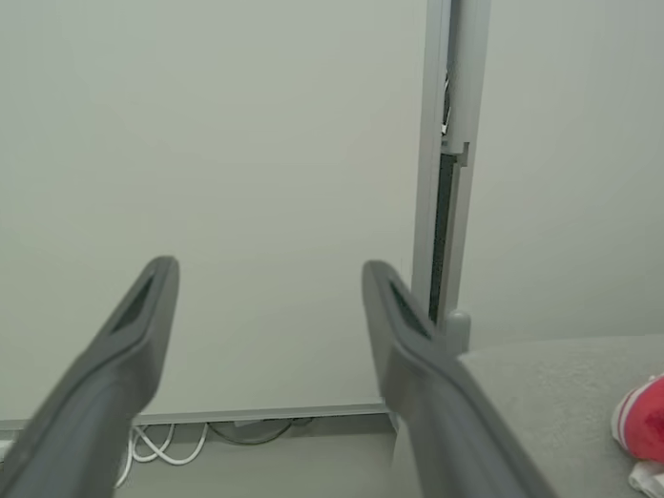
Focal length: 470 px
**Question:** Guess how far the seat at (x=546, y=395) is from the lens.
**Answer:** Estimated at 39.0 centimeters.

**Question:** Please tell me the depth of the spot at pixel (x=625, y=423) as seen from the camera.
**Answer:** Roughly 31.1 centimeters from the viewpoint.

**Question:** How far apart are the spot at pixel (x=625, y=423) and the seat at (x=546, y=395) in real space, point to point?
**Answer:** About 8.1 centimeters, straight-line.

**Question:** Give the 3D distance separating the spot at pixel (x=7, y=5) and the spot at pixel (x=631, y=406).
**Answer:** Close to 73.2 centimeters.

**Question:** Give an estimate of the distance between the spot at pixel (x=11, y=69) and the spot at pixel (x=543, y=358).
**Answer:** 68.3 centimeters or so.

